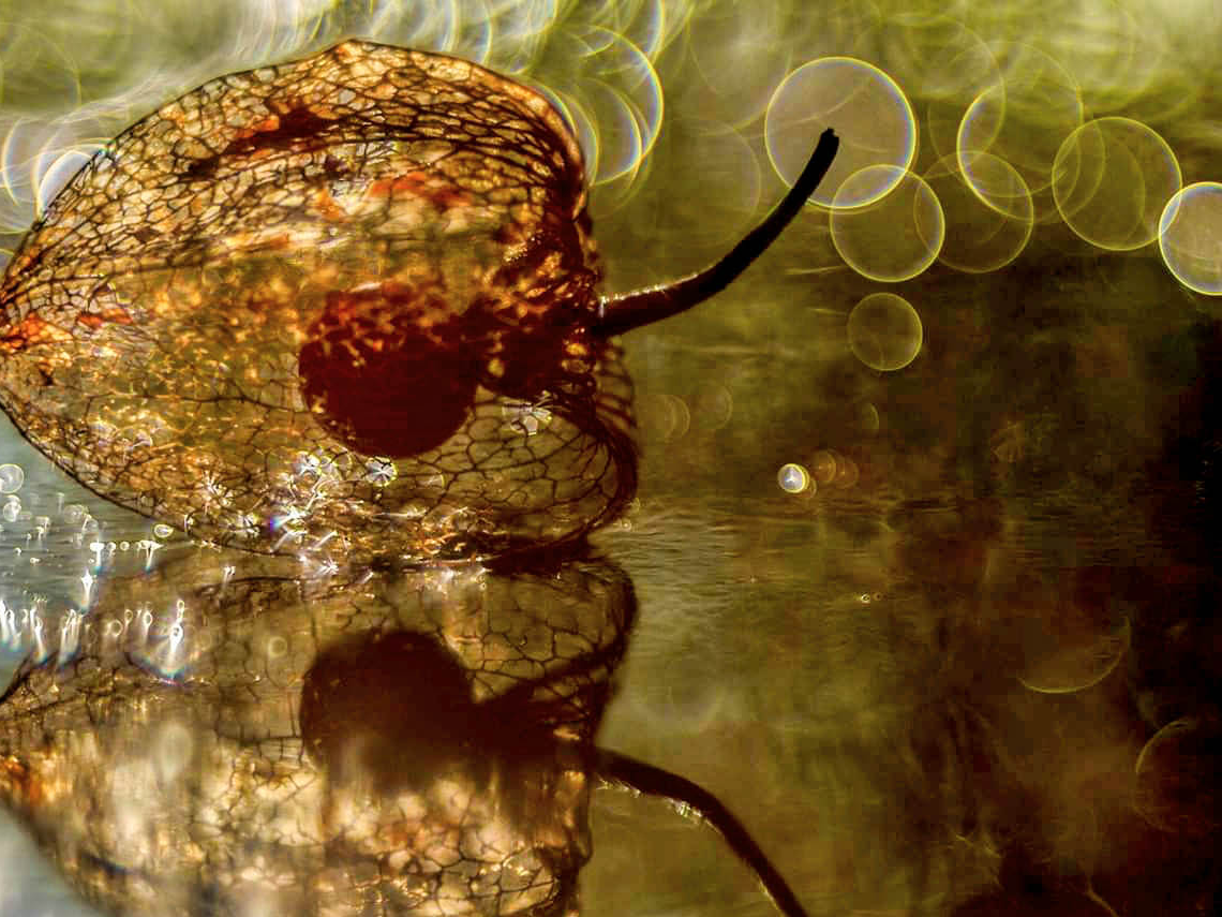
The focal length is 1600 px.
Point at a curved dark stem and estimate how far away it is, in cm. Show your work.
Pixel: (724, 267)
Opposite edges: (610, 336), (835, 153)
Apparent size = √((835 − 610)² + (336 − 153)²) = 290 px
Actual size ≈ 1.9 cm
Depth = focal length × actual size ÷ apparent size = 1600 × 1.9 ÷ 290 = 10.5 cm
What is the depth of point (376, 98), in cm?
10.4
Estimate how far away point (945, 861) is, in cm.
7.2
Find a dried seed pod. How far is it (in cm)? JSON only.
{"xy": [330, 312], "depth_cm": 10.4}
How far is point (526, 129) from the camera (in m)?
0.11
